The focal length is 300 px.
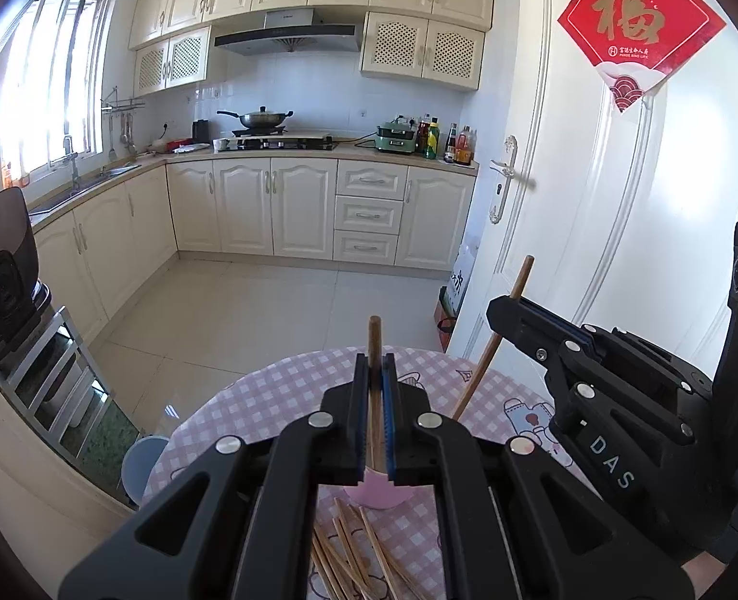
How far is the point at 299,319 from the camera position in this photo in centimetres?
152.5

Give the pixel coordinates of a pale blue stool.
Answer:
(142, 461)

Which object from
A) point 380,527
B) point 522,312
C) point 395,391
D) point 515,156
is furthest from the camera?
point 515,156

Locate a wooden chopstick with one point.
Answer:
[374, 338]

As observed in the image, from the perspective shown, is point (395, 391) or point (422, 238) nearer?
point (395, 391)

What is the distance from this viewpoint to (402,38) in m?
1.27

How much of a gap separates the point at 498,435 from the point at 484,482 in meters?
0.33

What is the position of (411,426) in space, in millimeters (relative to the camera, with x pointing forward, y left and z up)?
(79, -12, -36)

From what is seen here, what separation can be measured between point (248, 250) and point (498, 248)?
164.7 cm

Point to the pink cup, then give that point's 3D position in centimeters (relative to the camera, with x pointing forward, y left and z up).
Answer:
[378,492], at (20.9, -0.7, -15.9)

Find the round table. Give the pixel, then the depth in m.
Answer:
(258, 400), 0.340 m

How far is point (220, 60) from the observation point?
142.2 centimetres

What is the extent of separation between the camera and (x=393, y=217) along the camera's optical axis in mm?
1735

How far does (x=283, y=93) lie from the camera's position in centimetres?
170.3

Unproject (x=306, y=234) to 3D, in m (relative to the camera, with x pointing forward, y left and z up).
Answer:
(1.815, 0.391, 0.408)

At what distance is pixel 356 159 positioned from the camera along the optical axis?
1533 mm

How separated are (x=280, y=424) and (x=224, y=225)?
5.918 feet

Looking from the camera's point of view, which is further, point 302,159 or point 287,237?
point 287,237

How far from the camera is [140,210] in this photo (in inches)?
52.81

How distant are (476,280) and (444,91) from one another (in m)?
1.62

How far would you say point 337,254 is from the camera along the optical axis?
1896 millimetres
